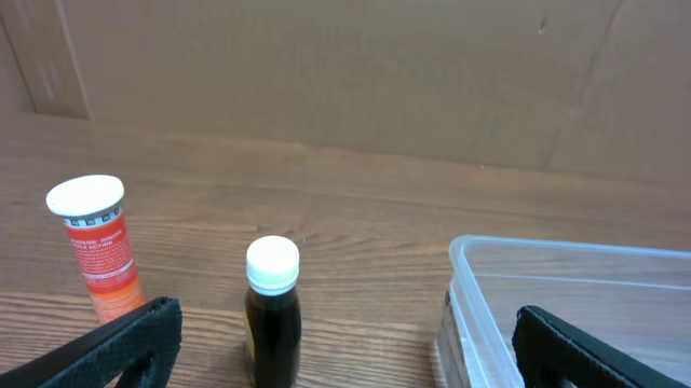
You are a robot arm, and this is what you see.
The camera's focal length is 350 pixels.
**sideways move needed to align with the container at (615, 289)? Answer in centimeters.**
21.3cm right.

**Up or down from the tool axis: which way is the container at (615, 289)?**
Down.

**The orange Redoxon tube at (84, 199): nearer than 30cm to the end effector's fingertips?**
Yep.

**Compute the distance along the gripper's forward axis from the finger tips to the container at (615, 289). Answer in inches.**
5.7in.

